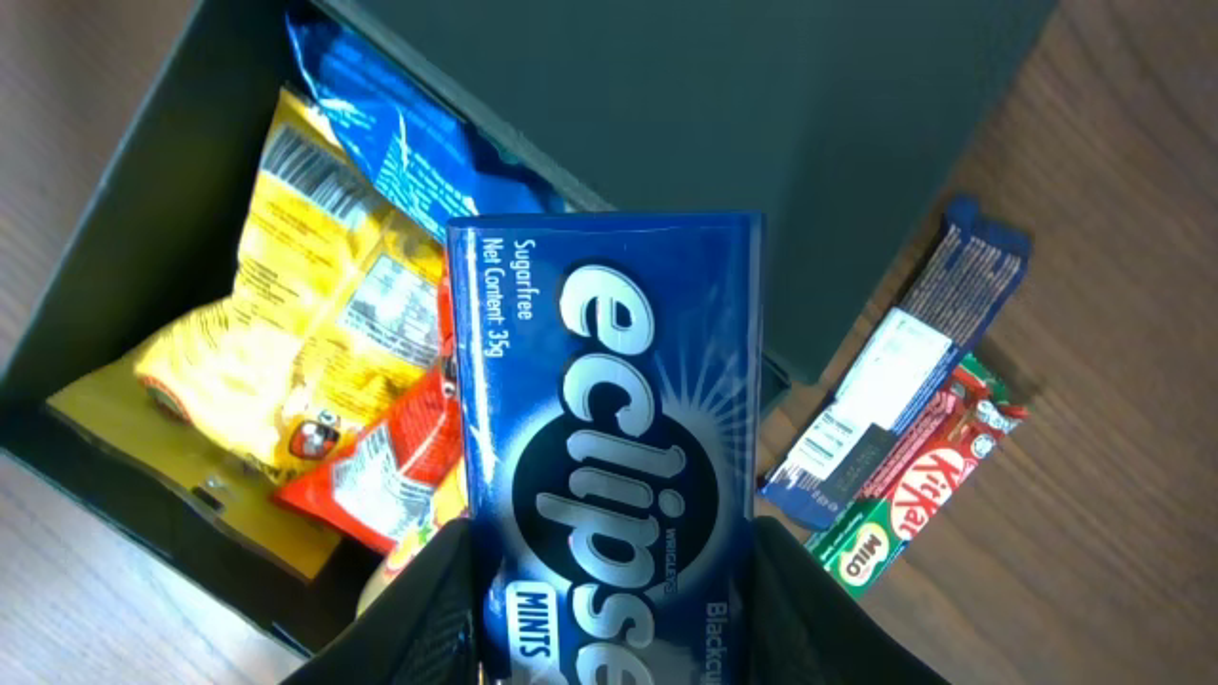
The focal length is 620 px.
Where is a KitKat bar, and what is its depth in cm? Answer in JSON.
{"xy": [965, 419], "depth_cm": 24.2}
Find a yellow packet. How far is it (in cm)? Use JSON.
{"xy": [280, 368], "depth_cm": 22.8}
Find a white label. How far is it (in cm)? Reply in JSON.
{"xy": [530, 596], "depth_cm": 7.7}
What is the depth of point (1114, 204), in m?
0.238
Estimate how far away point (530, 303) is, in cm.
7.0
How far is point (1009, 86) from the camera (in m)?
0.231
